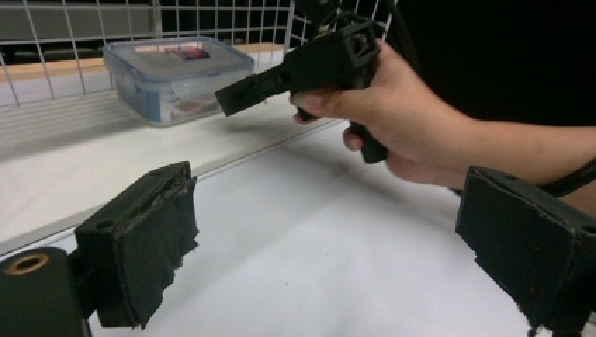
Of the two, the spot at (361, 127) and the spot at (55, 214), which one is farther back?
Answer:
the spot at (361, 127)
Depth estimate for the spot at (159, 233), please.
Answer:
8 centimeters
Could you estimate how far the spot at (190, 101) is from the camera?
Answer:
28 centimeters
What's the depth to the spot at (262, 48)?
Answer:
56 centimeters
How far back from the lens is the spot at (560, 319)?
Answer:
7 centimeters
How far is the spot at (108, 257) from where the picture was taken?
Answer:
6 centimeters
Quick check: how far is the spot at (190, 101) from the spot at (361, 127)?
Answer:
16 centimeters
From the spot at (55, 214), how far is the spot at (262, 48)?
Answer:
46 centimeters
